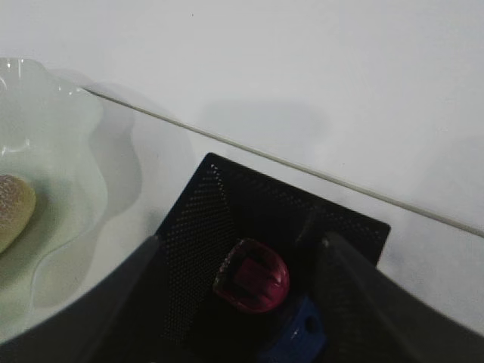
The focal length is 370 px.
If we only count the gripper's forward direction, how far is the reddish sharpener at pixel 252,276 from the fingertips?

0.062 m

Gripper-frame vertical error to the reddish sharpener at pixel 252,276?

0.067 m down

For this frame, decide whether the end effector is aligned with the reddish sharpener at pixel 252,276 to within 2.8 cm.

Nope

